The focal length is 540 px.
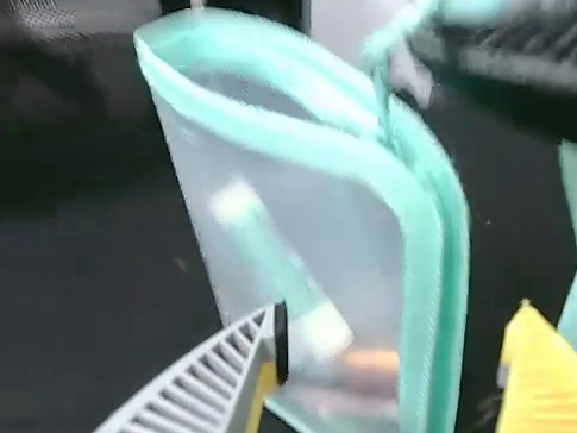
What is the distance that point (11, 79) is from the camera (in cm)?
58.9

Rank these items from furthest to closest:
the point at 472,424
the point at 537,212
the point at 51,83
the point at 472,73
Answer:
the point at 51,83
the point at 537,212
the point at 472,424
the point at 472,73

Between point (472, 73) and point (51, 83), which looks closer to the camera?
point (472, 73)

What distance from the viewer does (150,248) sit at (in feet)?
1.301

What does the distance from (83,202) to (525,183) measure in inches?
14.31

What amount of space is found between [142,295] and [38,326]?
0.207 feet

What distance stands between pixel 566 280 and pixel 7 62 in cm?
59.5

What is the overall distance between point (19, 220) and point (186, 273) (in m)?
0.146

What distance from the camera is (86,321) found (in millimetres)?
342

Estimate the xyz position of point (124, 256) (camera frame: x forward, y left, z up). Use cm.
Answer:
(39.0, 11.6, -2.8)

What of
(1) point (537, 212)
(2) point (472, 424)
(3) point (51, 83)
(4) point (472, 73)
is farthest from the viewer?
(3) point (51, 83)

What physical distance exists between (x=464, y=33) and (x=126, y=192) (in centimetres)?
38.3

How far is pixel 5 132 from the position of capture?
1.703ft

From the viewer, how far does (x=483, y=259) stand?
38.5 centimetres

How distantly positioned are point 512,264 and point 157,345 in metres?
0.249

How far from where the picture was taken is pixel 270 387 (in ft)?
0.383

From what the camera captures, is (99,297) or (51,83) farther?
(51,83)

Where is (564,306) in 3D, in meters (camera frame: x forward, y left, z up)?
(0.354, -0.184, -0.060)

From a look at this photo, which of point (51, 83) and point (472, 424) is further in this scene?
point (51, 83)

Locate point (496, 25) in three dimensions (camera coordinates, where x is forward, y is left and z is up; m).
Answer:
(0.100, -0.039, 0.035)

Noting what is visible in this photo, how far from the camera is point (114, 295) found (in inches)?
14.18

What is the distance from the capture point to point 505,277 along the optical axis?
37.3 centimetres

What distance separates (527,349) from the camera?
108 mm
